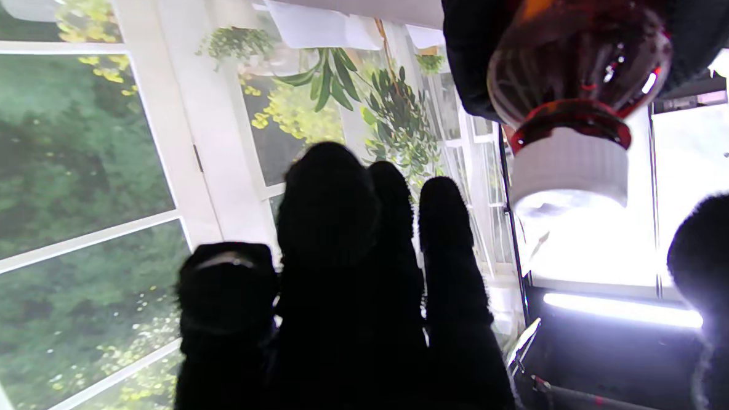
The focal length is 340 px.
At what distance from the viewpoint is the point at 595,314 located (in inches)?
114.43

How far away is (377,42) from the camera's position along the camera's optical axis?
75.6 cm

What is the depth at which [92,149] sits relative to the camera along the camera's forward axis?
38.8 cm

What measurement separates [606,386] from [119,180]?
332.2 centimetres

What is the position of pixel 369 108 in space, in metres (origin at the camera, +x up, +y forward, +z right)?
(0.209, 0.726, 0.011)

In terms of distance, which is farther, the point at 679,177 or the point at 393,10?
the point at 679,177

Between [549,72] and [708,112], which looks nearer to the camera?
[549,72]

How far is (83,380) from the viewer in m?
0.393

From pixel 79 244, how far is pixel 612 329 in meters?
3.442

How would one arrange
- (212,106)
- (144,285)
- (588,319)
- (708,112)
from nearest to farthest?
(144,285) < (212,106) < (708,112) < (588,319)

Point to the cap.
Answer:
(569, 169)

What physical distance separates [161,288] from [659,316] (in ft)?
10.165

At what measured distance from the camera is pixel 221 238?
1.636ft

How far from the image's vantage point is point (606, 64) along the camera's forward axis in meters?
0.106

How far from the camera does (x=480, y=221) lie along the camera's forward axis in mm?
1153

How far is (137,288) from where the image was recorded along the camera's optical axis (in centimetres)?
42.7

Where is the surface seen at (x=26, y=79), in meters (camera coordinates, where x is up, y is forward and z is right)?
(0.131, 0.348, -0.353)

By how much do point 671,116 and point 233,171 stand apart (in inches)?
109.83
